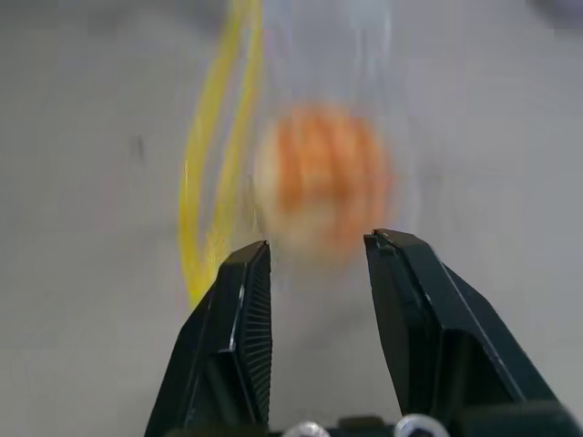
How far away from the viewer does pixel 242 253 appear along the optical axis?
0.086 meters

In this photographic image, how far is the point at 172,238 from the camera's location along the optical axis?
0.683 ft

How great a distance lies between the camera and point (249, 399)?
0.217 feet

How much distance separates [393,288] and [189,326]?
4.0 cm

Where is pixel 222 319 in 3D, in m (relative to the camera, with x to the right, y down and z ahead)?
(-0.012, 0.019, 0.066)

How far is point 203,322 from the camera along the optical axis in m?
0.067

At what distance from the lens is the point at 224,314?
67 mm

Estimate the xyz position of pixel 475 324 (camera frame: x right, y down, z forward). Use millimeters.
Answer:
(32, 18, 61)

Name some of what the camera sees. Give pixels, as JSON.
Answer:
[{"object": "snack", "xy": [323, 177]}]

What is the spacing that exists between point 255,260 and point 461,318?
1.68 inches

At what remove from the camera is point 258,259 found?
0.083m

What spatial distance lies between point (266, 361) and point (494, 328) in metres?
0.045

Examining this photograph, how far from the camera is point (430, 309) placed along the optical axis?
0.062 metres

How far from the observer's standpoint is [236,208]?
226 mm
